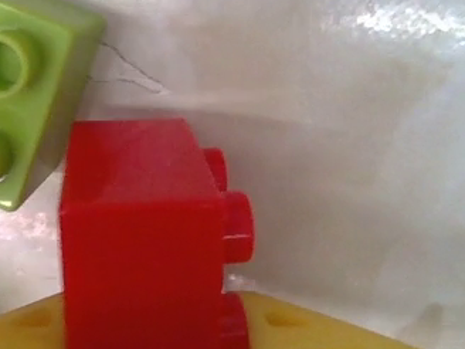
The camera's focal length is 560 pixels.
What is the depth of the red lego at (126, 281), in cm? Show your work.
Physical size ≈ 2.0 cm
Opposite edges: (64, 281), (221, 281)
Size in pixels = 221 − 64 = 157 px
Depth = focal length × physical size ÷ size in pixels = 560 × 2.0 ÷ 157 = 7.1 cm
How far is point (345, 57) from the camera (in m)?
0.093
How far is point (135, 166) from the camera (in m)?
0.077
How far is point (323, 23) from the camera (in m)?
0.092
